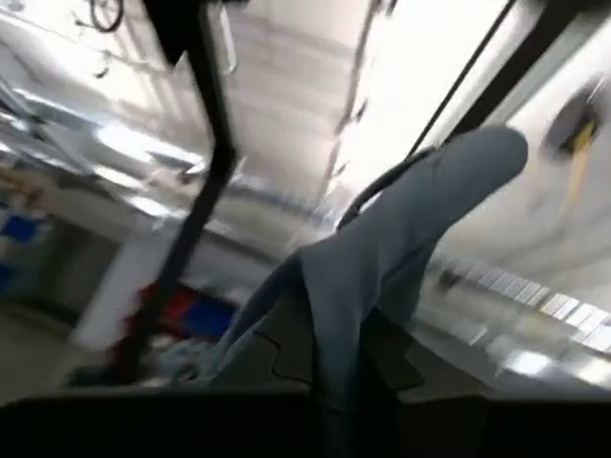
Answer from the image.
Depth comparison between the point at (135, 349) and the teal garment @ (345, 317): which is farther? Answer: the point at (135, 349)
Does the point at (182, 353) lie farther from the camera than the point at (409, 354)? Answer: yes
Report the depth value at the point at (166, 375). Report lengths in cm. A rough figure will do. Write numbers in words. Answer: two hundred eighty-one centimetres
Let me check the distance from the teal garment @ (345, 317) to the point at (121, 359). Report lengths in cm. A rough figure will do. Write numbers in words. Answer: seventy-five centimetres
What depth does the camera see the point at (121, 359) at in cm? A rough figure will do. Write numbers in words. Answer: seventy-one centimetres
